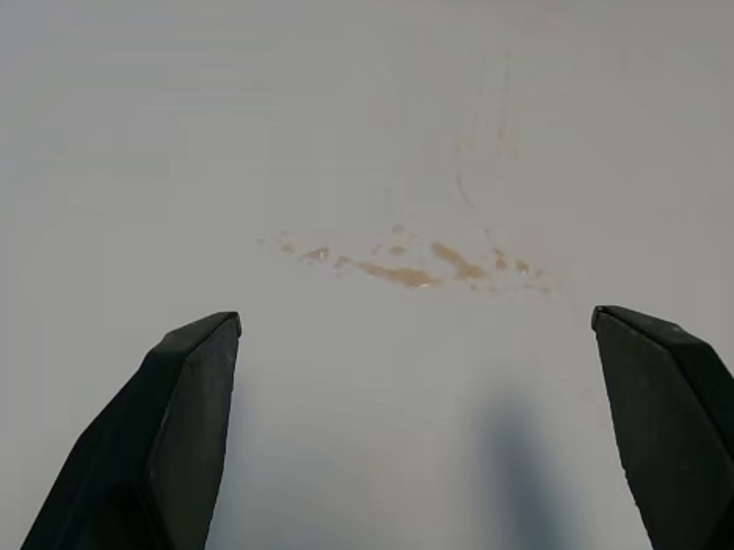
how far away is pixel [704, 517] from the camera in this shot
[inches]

It's 3.1in away.

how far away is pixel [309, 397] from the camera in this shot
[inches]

It's 7.1in away.

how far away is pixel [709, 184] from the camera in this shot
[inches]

It's 9.6in away.

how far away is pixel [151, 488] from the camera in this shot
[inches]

It's 3.0in away.

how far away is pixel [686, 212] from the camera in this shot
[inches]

It's 9.2in away.

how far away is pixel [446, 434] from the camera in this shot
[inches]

It's 6.8in away.

